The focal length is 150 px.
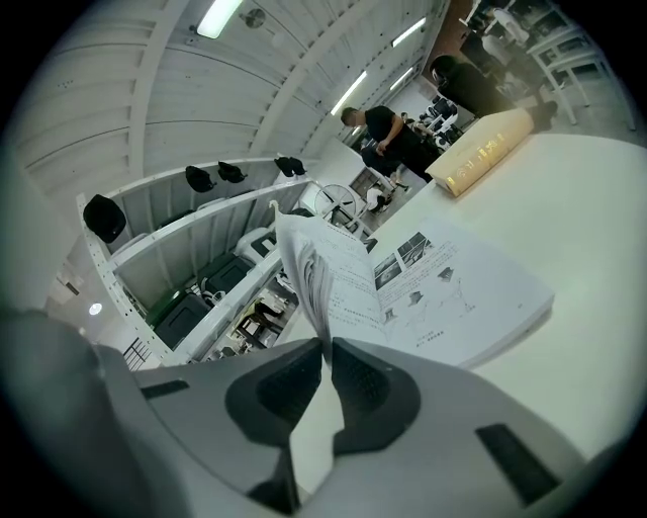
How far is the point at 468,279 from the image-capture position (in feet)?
0.380

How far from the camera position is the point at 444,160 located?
0.807ft

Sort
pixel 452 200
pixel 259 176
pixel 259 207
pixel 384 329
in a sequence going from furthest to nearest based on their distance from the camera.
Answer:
1. pixel 259 176
2. pixel 259 207
3. pixel 452 200
4. pixel 384 329

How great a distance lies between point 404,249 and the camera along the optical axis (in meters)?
0.257

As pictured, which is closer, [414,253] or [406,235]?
[414,253]

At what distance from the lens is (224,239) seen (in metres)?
1.014

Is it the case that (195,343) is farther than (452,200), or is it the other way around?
(195,343)

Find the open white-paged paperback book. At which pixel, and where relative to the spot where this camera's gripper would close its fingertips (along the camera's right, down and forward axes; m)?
(445, 294), offset (0.127, -0.020, 0.023)

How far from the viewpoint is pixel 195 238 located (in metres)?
0.695

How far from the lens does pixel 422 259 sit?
19.8 centimetres

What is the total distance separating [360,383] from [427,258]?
18.4 cm

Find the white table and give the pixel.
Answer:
[595,201]

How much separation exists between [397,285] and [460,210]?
0.156 m

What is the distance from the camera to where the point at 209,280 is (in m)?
0.633

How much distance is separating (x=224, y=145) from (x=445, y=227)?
2794 millimetres

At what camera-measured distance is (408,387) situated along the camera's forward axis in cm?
4.6

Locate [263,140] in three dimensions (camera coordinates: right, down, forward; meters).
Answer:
(-1.079, -2.110, 2.119)

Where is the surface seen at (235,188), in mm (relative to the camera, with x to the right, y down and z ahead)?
(-869, -705, 1256)

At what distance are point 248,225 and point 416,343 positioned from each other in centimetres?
133.0
